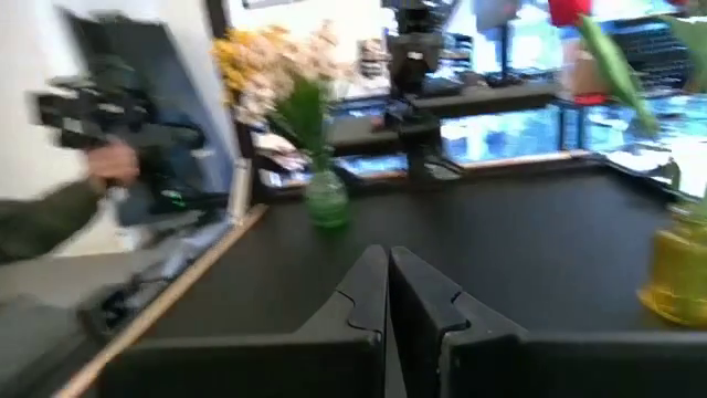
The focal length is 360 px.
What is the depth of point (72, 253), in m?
2.917
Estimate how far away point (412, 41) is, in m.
0.525
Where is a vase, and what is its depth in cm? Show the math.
Position in the image: (325, 189)
Edges: (326, 152), (326, 228)
Apparent span = 228 - 152 = 76 px
True span ~ 13.1 cm
Depth = focal length * true span / apparent span = 360 * 13.1 / 76 = 62.1 cm
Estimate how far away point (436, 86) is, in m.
1.064
